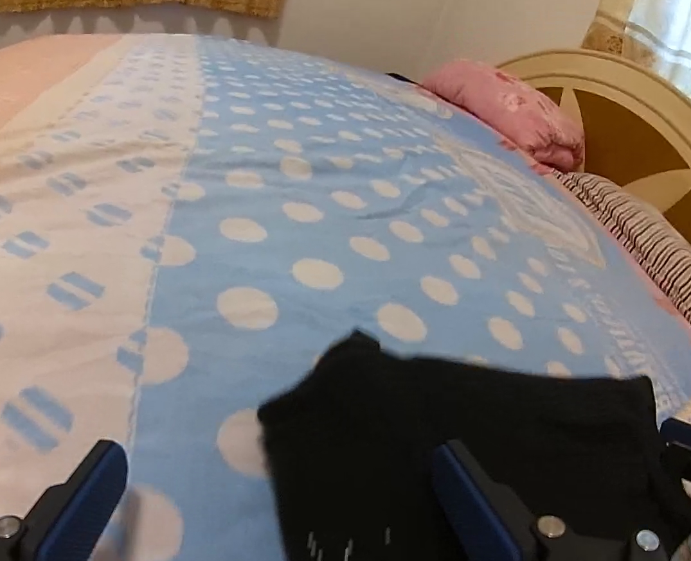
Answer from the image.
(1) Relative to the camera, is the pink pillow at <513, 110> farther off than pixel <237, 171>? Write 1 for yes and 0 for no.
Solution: 1
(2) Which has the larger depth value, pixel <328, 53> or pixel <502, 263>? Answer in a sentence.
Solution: Pixel <328, 53> is further.
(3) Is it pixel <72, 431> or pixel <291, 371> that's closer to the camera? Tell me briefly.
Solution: Closer: pixel <72, 431>
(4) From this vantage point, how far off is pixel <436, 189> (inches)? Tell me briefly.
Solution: Approximately 17.5 inches.
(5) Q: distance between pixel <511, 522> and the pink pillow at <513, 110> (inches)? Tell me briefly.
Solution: Straight line: 49.2 inches.
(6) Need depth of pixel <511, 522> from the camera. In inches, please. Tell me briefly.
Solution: About 2.9 inches.
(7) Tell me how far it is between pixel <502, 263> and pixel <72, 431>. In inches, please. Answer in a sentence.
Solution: My estimate is 14.4 inches.
